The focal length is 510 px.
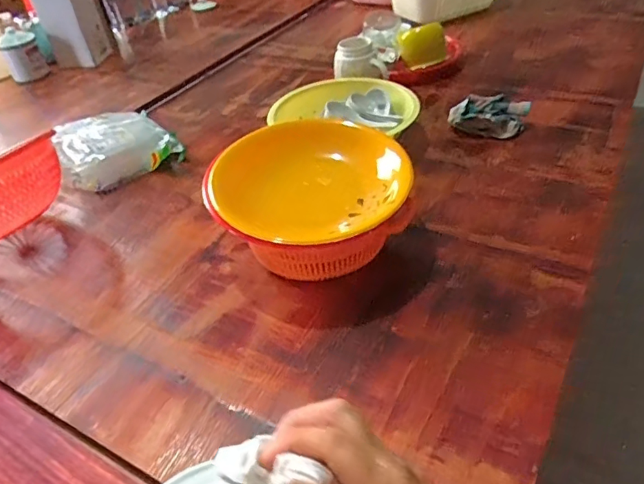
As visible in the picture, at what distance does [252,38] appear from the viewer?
5.045ft

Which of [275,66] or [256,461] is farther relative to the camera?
[275,66]

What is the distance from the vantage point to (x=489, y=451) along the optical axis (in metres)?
0.455

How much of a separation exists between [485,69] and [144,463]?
3.558 feet

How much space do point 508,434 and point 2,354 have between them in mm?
575

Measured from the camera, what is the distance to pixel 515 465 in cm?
44.5

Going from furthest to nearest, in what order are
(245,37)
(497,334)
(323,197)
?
(245,37), (323,197), (497,334)

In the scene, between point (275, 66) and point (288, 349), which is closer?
point (288, 349)

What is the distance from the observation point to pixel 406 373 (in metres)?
0.529

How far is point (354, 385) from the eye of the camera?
1.735 feet

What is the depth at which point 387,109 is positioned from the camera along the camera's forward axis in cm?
88.0

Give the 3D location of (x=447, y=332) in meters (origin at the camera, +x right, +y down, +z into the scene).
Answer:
(0.137, 0.099, 0.555)

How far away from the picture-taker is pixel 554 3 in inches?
51.86

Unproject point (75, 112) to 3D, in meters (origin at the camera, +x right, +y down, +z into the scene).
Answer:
(-0.586, -0.308, 1.213)

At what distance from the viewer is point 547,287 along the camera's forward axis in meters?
0.598

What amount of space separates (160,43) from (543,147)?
4.089 ft

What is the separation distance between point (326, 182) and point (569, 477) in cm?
65.9

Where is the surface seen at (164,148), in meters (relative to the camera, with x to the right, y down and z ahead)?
(-0.275, -0.163, 0.894)

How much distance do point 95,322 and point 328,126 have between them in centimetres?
38.7

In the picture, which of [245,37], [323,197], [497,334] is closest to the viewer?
[497,334]

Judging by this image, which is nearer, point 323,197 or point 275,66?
point 323,197

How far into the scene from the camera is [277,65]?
122.0cm

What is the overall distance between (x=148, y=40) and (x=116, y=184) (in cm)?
87.7
